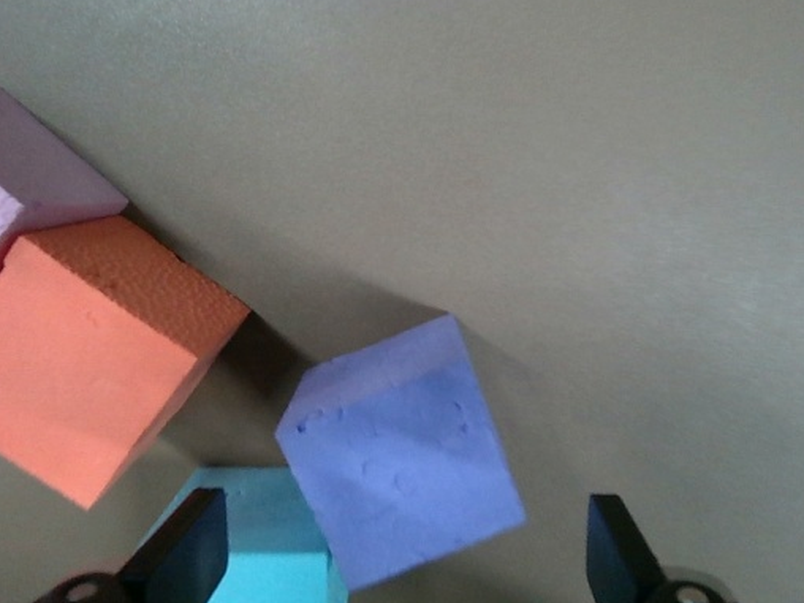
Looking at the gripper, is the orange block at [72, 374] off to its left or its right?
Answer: It's left for the orange block at [72, 374].
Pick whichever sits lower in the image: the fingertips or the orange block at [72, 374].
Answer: The fingertips are lower in the image.
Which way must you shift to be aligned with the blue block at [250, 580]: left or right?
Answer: I'd say left.
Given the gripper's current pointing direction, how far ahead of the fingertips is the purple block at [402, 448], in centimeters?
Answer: 2.3 cm or so.
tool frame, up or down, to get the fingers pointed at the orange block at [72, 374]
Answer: Move the gripper up.
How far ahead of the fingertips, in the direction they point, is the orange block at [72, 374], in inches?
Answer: Around 0.7 in to go.
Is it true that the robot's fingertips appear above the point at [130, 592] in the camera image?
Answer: Yes.
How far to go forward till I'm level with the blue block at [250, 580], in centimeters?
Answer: Roughly 2.7 cm ahead of the tips.
